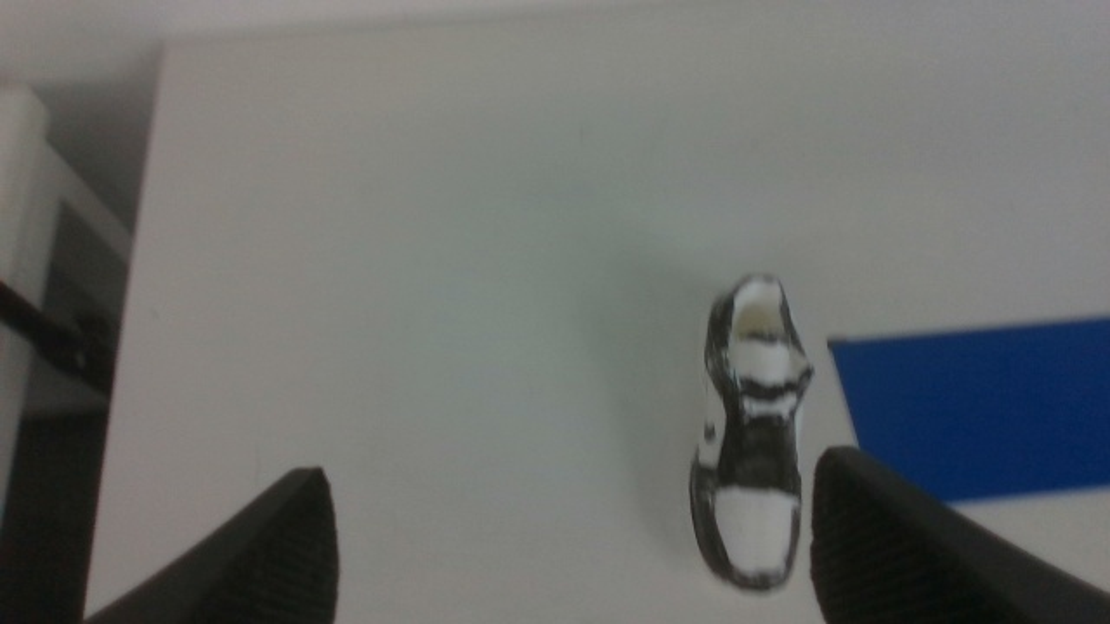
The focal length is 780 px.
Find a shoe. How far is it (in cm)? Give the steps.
Pixel: (753, 432)
Endpoints: (737, 587), (764, 274)
Size in the image = √((764 − 737)² + (587 − 274)²) = 314 px
Physical size ≈ 15.2 cm
Distance from the camera = focal length × physical size / size in the image = 780 × 15.2 / 314 = 37.8 cm
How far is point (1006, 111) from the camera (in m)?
0.56
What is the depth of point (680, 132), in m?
0.54
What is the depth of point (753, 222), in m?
0.51
